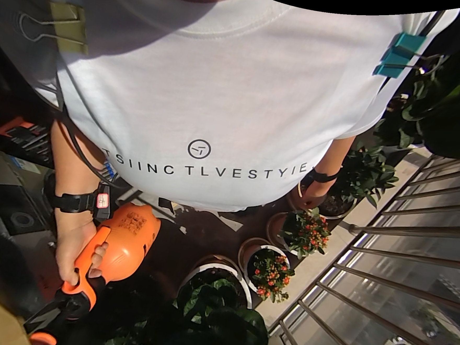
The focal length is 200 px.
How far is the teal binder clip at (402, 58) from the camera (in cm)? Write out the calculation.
Edge pixels: (372, 75), (425, 37)
Real size ≈ 5.5 cm
Size in pixels = √((425 − 372)² + (75 − 37)²) = 65 px
Depth = focal length × real size / size in pixels = 200 × 5.5 / 65 = 16.9 cm
